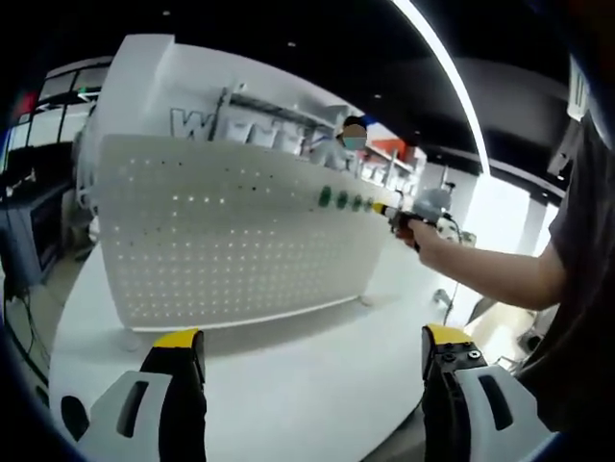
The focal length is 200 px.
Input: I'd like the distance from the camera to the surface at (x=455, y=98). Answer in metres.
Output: It's about 1.96 meters away.
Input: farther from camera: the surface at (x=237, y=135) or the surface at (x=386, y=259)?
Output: The surface at (x=237, y=135), by depth.
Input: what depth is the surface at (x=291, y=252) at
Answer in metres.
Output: I'd estimate 0.43 meters.
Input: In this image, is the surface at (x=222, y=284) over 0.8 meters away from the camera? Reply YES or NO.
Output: NO
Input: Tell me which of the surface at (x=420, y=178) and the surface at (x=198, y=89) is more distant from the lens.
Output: The surface at (x=420, y=178) is farther.
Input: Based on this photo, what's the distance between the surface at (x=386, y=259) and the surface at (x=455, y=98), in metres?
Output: I'd say 2.91 meters.
